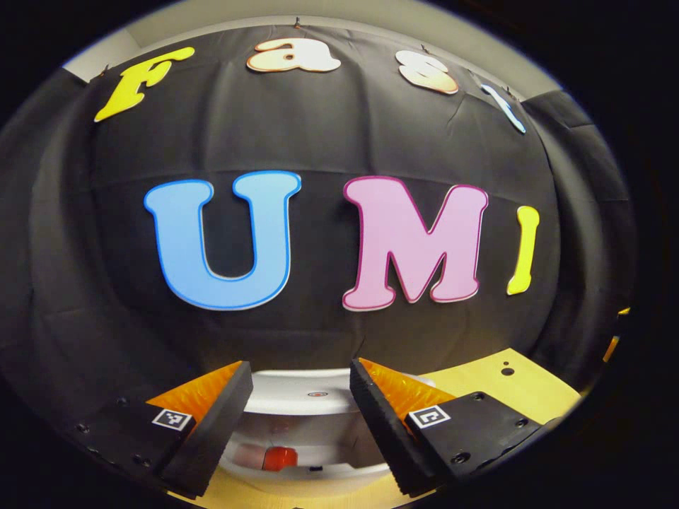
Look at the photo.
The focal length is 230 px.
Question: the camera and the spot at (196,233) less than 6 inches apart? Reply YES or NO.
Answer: NO

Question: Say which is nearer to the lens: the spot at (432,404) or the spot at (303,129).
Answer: The spot at (432,404)

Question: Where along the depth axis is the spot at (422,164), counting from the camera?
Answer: 17.3 inches

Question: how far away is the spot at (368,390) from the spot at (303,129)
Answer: 18.7 inches

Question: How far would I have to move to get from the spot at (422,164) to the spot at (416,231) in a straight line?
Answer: 6.7 inches

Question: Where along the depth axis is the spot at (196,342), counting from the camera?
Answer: 18.1 inches

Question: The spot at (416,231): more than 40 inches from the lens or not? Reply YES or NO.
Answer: NO

